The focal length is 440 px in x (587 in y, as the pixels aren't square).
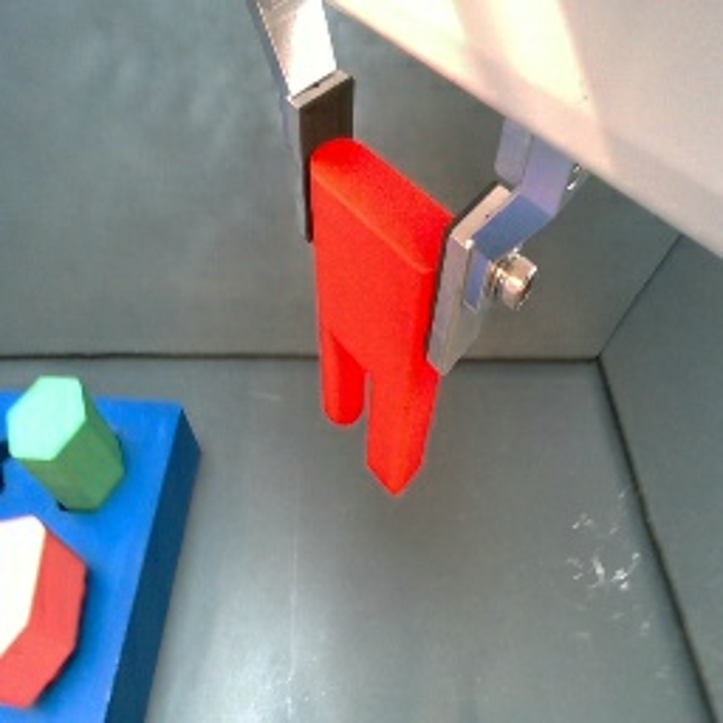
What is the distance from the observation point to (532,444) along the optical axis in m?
0.343

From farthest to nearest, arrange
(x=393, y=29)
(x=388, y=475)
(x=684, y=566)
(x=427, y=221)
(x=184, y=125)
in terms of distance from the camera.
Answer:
(x=184, y=125) > (x=684, y=566) > (x=388, y=475) > (x=427, y=221) > (x=393, y=29)

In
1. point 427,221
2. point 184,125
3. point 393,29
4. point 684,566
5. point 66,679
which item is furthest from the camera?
point 184,125

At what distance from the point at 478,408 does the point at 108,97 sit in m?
0.340

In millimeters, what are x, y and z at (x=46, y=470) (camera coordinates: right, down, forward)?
(-162, 42, 231)

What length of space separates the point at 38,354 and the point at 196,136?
0.193 metres

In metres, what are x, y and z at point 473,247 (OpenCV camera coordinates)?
(0.029, -0.021, 0.105)

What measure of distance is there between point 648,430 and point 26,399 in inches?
16.00

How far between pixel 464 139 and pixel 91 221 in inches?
11.71

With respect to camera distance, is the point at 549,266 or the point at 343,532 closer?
the point at 343,532

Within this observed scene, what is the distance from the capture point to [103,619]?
0.236m

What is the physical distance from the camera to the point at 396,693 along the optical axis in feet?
0.874

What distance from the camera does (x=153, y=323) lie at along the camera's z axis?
1.193 ft

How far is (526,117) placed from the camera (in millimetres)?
72

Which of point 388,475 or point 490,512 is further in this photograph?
point 490,512

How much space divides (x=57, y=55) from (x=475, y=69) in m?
0.376

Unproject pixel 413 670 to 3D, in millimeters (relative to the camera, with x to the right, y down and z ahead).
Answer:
(38, 142, 272)

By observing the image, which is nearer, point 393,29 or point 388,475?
point 393,29

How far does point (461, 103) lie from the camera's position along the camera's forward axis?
1.101 ft

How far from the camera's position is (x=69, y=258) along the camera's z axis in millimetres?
354

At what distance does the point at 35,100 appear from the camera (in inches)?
13.15

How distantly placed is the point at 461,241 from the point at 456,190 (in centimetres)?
26.0

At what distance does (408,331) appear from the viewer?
0.432 ft
